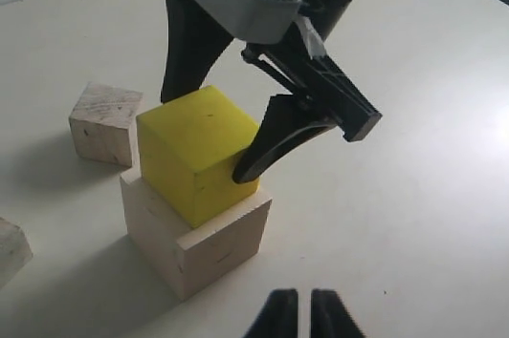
Planning a pinch grasp on the yellow cube located at [194, 137]: how wide is it in meters?
=> 0.086 m
How far do you reckon the yellow cube located at [194, 137] is from the large pale wood cube located at [189, 258] in meters?
=> 0.086 m
Quick one: depth of the large pale wood cube located at [189, 258] in meters?
=> 0.325 m
